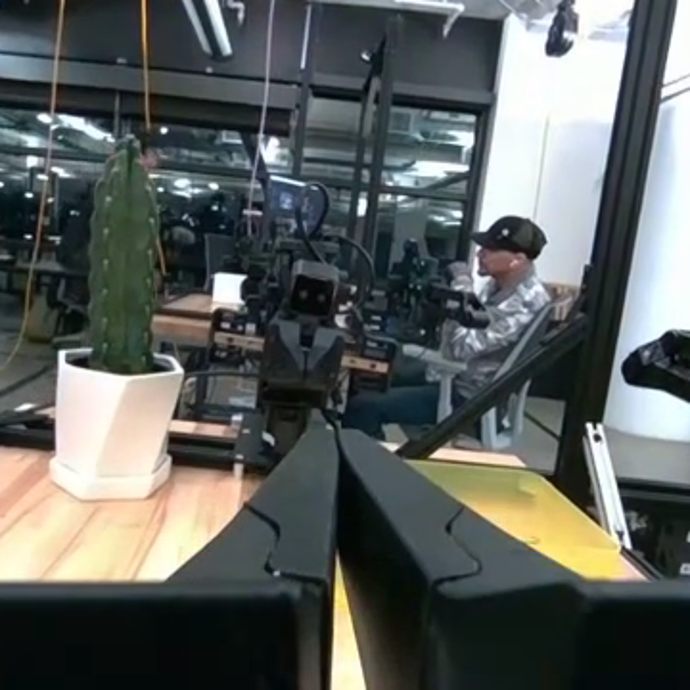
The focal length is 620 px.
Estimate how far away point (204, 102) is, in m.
4.396
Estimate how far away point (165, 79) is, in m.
4.374
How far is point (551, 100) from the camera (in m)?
4.233
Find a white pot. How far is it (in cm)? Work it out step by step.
Position in the image: (112, 462)
Endpoints: (57, 422), (168, 430)
Size in pixels = √((168 - 57)² + (430 - 422)²) = 111 px
Physical size ≈ 11.6 cm
Distance = focal length · physical size / size in pixels = 620 · 11.6 / 111 = 64.8 cm
